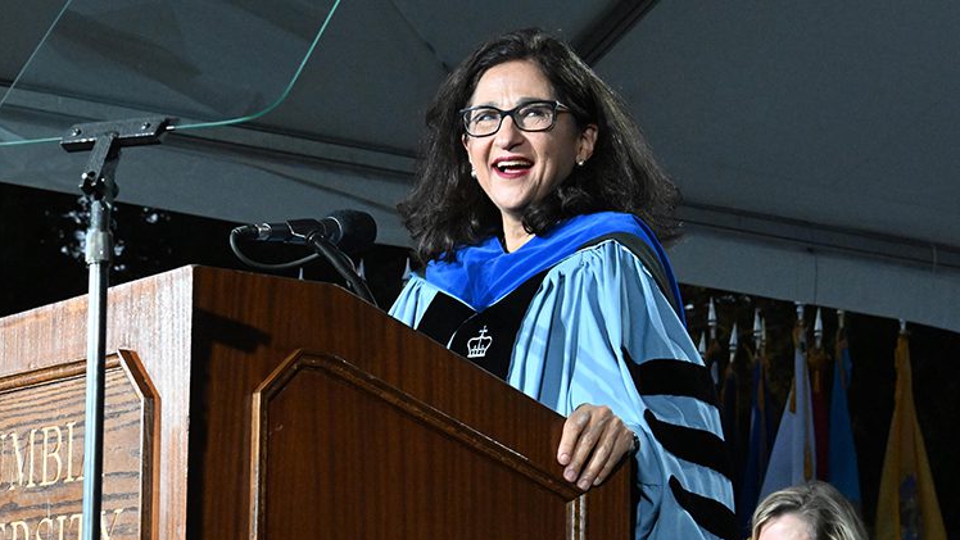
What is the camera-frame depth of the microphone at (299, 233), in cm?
220.7
